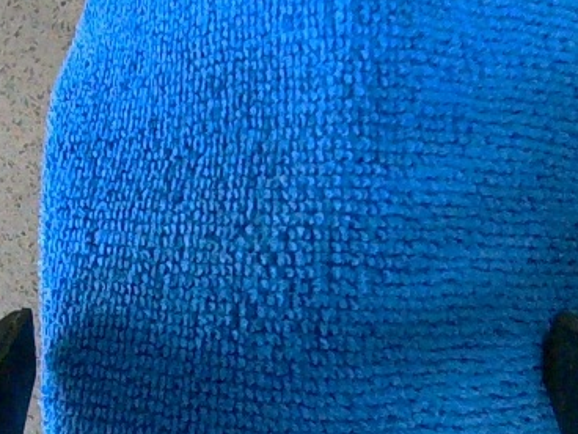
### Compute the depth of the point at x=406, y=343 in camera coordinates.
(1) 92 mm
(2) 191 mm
1

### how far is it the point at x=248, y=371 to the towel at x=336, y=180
30 mm

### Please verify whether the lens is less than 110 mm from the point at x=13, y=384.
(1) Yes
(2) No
1

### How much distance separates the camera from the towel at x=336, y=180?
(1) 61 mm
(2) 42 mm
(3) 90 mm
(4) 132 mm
3

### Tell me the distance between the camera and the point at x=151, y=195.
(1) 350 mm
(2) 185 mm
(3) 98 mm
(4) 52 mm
3

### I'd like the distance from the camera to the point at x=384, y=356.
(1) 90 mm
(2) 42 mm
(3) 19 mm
1

